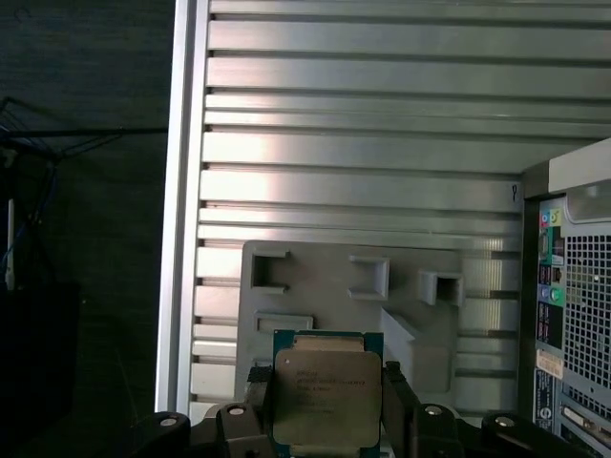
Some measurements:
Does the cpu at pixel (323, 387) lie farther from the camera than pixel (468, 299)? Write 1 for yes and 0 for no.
0
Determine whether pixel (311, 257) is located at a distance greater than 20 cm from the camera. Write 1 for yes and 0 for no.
1
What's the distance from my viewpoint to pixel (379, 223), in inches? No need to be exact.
15
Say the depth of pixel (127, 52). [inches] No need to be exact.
51
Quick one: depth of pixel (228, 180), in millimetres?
393
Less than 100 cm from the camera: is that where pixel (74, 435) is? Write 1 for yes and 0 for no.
0
